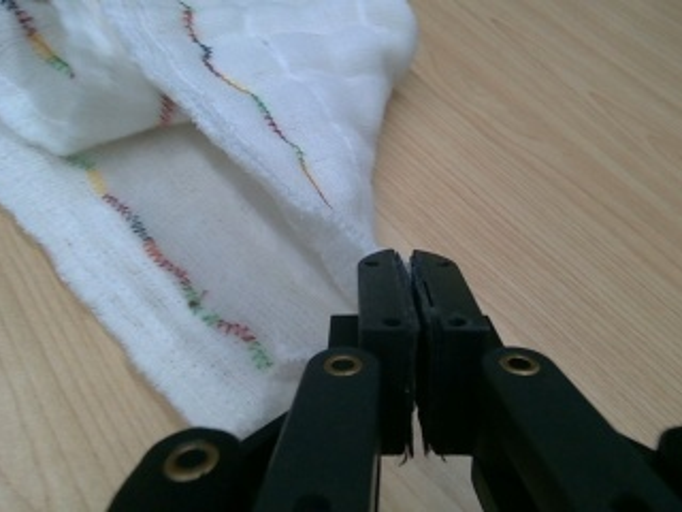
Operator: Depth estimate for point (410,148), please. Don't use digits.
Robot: Two hundred seven millimetres
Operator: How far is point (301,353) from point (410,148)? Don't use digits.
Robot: One hundred fourteen millimetres
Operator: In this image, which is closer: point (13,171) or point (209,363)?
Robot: Point (209,363)
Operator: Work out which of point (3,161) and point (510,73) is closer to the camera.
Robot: Point (3,161)
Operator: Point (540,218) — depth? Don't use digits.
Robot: One hundred ninety-six millimetres
